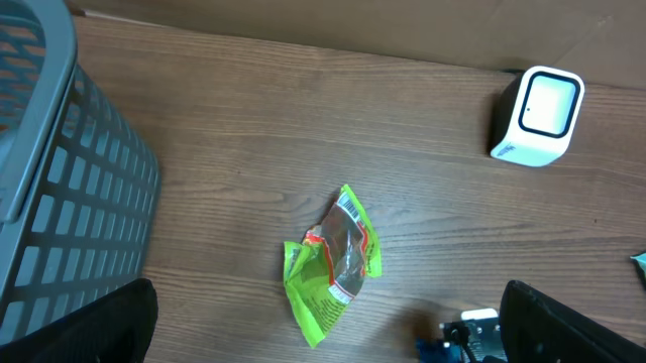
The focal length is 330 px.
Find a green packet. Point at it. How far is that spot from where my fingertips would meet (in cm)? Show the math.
Where the fingertips would meet: at (321, 298), depth ≈ 9.5 cm
Green packet: at (330, 261), depth ≈ 40.5 cm
Forward = object depth - fingertip depth = 40.5 - 9.5 = 31.0 cm
Right of the fingertips ≈ 0.8 cm
Down from the fingertips ≈ 6.4 cm
Distance = √(forward² + right² + down²) = √(31.0² + 0.8² + 6.4²) = 31.7 cm
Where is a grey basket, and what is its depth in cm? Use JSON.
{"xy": [79, 169], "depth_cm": 27.4}
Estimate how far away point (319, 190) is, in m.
0.487
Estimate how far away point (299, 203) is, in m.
0.481
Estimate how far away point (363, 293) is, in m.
0.454
